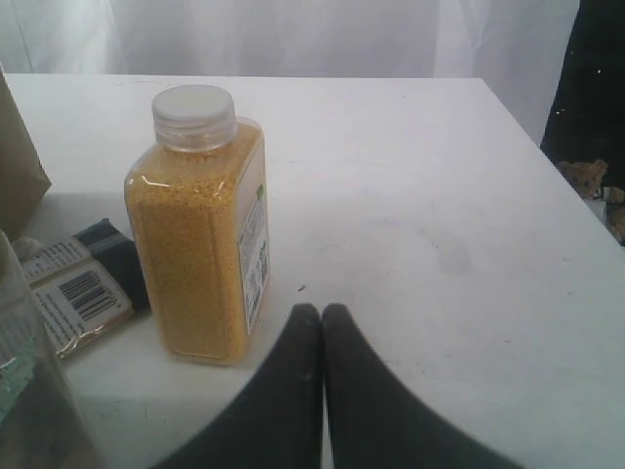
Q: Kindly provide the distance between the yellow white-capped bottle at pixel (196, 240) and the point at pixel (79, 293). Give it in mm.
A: 131 mm.
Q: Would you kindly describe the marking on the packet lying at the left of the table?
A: It has a barcode of dark stripes on a light background.
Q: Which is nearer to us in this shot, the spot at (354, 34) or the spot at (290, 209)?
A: The spot at (290, 209).
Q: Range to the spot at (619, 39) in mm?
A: 1239 mm.
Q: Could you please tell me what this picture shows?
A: A dark gripper reaches over a pale tabletop, where a clear container with yellow-orange contents stands on the left beside a packet and other partly visible items.
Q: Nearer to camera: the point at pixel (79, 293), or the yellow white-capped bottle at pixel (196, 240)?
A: The yellow white-capped bottle.
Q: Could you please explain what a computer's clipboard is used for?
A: It temporarily holds copied or cut content so that it can be pasted elsewhere.
